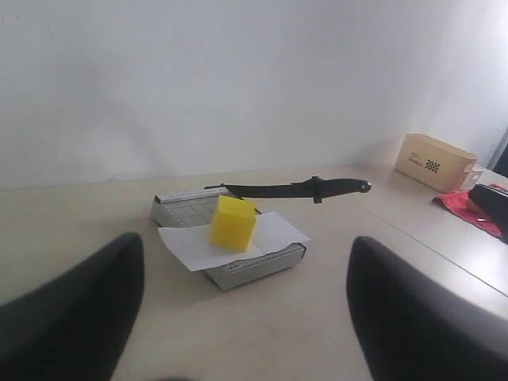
**Question:** Of the paper at (274, 234) and the yellow cube, which sits deeper in the scene?
1. the yellow cube
2. the paper
**Answer:** 2. the paper

**Question:** How much is the distance from the paper at (274, 234) to the yellow cube at (233, 221)?
1. 12.4 centimetres
2. 3.7 centimetres
3. 6.8 centimetres
**Answer:** 1. 12.4 centimetres

**Question:** Could a parallel gripper set to 3.9 centimetres close around the yellow cube?
1. Yes
2. No
**Answer:** 2. No

